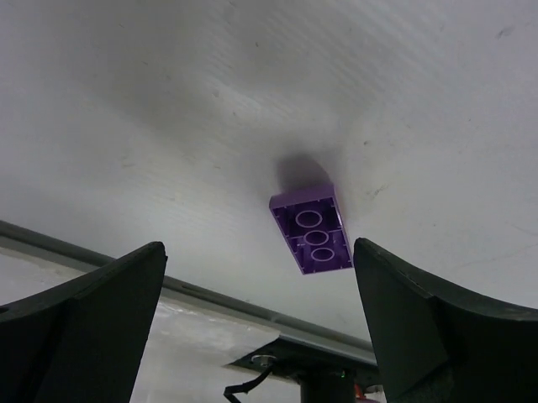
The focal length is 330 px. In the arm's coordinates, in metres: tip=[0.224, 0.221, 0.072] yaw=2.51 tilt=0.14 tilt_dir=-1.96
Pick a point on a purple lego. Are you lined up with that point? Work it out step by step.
Purple lego: pixel (307, 213)
Spot straight below the gripper: (263, 186)
Gap right in the picture ≈ 0.022 m
Gap up in the picture ≈ -0.003 m
Picture right, in the arm's axes = (cos(yaw), sin(yaw)) = (cos(2.51), sin(2.51)) = (-0.807, 0.590)
Picture up, in the arm's axes = (-sin(yaw), cos(yaw)) = (-0.590, -0.807)
Move = gap right × picture right + gap up × picture up = 0.022 × (-0.807, 0.590) + (-0.003) × (-0.590, -0.807) = (-0.016, 0.015) m
Target = tip + move = (0.224, 0.221) + (-0.016, 0.015) = (0.208, 0.236) m
Distance to move = √((-0.016)² + 0.015²) = 0.022 m
Lined up (within 0.02 m)? 0.022 ≥ 0.02, so no
